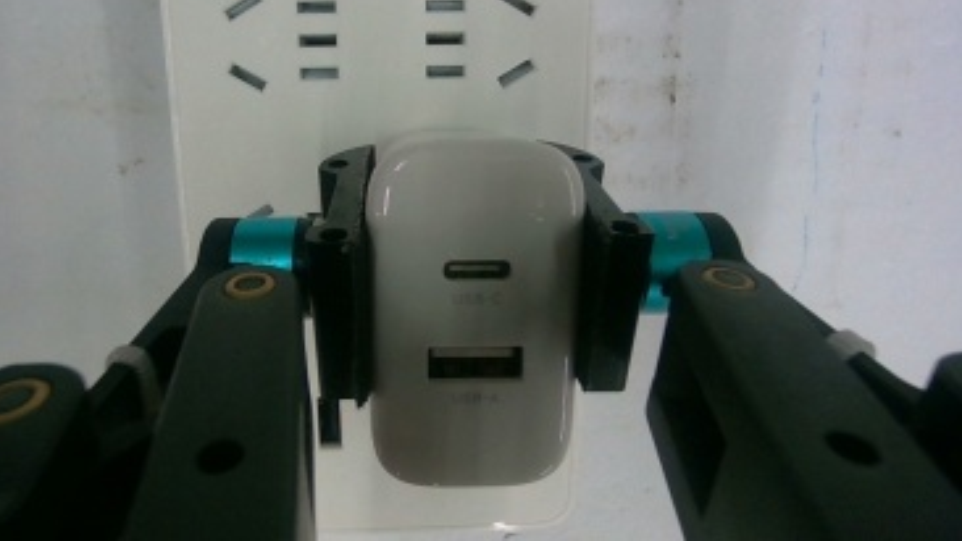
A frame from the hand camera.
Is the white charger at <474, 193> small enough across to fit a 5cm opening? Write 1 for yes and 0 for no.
1

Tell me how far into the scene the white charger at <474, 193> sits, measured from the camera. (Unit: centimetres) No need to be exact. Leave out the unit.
9

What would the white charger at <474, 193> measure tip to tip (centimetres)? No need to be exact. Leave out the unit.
6

